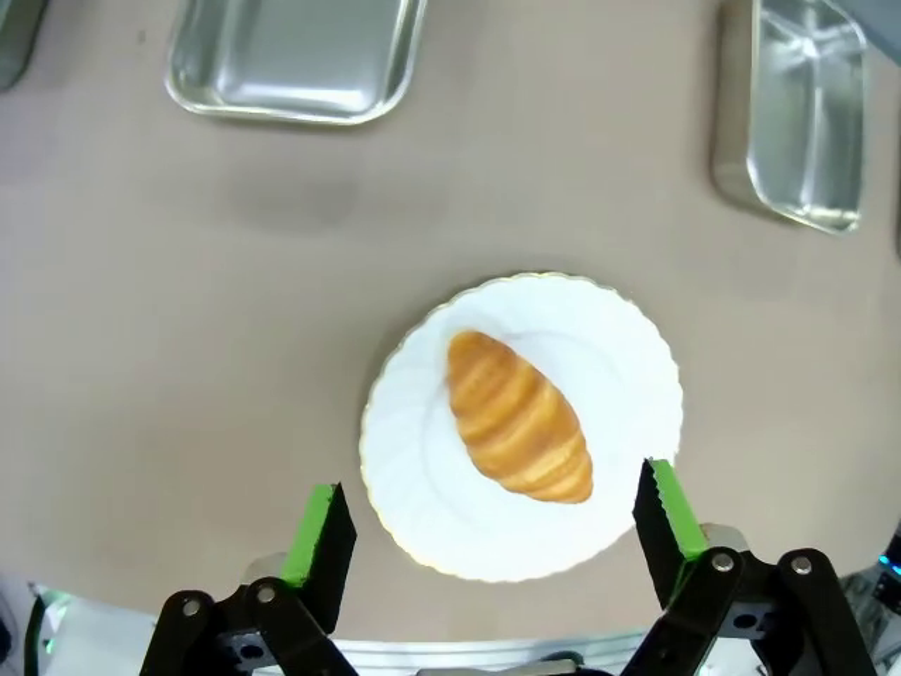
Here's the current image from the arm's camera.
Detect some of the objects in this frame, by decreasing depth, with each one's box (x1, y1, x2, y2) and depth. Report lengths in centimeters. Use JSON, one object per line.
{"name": "white plate", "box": [360, 273, 683, 582], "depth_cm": 32.9}
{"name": "silver metal tray", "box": [712, 0, 866, 234], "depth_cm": 31.9}
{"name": "brown croissant", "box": [446, 331, 593, 503], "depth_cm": 29.0}
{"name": "silver metal tray", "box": [166, 0, 427, 125], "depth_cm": 26.6}

